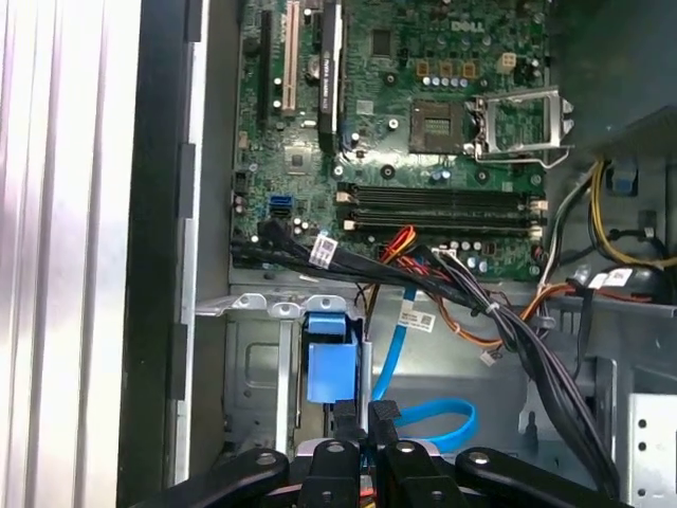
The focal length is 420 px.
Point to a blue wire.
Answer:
(458, 406)

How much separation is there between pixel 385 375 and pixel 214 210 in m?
0.155

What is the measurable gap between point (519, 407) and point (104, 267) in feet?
1.184

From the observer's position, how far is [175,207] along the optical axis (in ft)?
0.562

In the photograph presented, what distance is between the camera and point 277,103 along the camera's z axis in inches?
12.68

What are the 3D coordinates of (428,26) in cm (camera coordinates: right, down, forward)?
(7.5, -18.6, 33.5)

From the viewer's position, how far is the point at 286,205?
1.061ft

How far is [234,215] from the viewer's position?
0.325 meters

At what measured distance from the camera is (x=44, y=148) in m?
0.345

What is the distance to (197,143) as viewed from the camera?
0.179m

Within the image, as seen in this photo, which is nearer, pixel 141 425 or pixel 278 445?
pixel 141 425

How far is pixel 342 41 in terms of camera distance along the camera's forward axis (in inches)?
10.47

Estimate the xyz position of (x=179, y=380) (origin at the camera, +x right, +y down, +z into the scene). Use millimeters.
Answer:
(-65, 51, 174)

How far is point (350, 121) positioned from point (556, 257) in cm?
19.3

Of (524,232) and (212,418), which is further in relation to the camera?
(524,232)

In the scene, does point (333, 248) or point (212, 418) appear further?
point (212, 418)

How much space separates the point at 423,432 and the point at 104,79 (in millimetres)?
393

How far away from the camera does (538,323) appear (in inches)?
11.94
